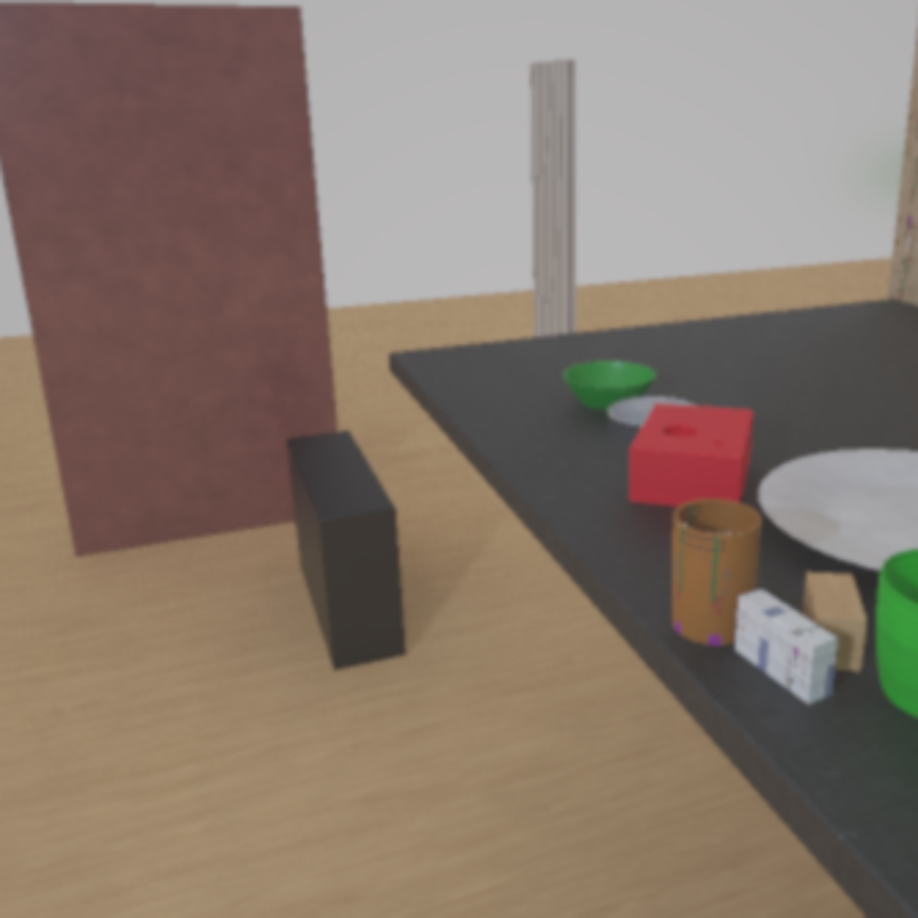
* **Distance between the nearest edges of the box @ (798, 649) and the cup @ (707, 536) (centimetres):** 0.6
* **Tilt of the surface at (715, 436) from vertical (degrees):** 90
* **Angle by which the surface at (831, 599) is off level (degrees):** 1
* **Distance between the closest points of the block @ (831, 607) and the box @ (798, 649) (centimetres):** 1.0
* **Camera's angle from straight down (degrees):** 69
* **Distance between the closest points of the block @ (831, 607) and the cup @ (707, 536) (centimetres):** 3.4
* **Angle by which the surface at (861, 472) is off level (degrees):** 15
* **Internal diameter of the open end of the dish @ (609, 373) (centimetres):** 10.3
